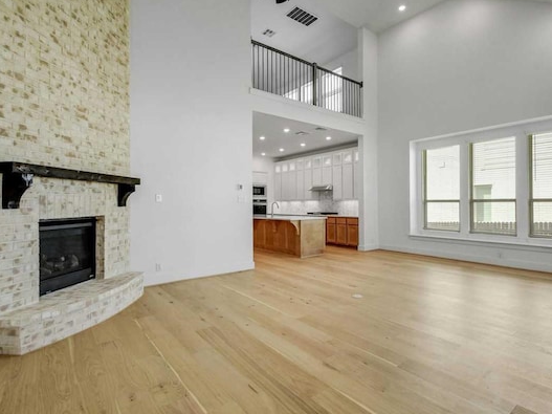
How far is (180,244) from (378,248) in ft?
15.7

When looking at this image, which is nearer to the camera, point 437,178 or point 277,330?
point 277,330

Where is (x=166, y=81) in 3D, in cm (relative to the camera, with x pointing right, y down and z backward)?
(-154, -178, -447)

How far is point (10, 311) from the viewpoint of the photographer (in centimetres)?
268

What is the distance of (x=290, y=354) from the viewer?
2.30 m

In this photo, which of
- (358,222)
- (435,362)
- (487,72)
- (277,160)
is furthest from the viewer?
(277,160)

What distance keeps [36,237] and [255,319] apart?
6.88 ft

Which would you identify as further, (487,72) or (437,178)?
(437,178)

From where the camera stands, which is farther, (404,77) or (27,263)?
(404,77)

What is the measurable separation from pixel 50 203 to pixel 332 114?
520cm

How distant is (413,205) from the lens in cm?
674

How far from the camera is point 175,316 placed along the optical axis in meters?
3.22

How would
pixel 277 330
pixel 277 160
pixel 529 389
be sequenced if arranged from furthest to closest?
pixel 277 160
pixel 277 330
pixel 529 389

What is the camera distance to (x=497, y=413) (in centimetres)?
156

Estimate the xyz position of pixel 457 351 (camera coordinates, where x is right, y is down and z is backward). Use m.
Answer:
(1.37, 1.09, -2.25)

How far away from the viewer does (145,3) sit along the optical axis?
432 cm

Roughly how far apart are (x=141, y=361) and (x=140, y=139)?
115 inches

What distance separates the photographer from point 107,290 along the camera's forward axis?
128 inches

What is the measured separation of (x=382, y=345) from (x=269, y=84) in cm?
1011

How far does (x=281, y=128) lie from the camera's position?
22.2 feet

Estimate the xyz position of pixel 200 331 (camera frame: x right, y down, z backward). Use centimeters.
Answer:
(-65, 110, -280)

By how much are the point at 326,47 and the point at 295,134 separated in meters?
3.10

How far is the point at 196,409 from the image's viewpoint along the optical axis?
1742 millimetres
